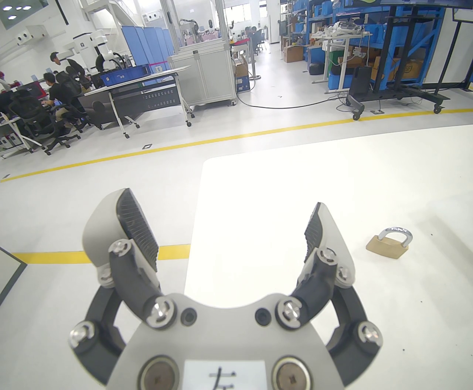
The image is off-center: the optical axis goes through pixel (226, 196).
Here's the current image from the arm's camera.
Can you work out the 3D position of the silver shackle relative to the camera? Please use x right, y down, z forward and give the numbers in centimetres.
=> (21.8, 4.9, 23.5)
How many centimetres is the small brass padlock from the camera along each axis? The axes are x right, y down, z forward; give signed x, y, z.
=> (22.8, 7.5, 25.1)
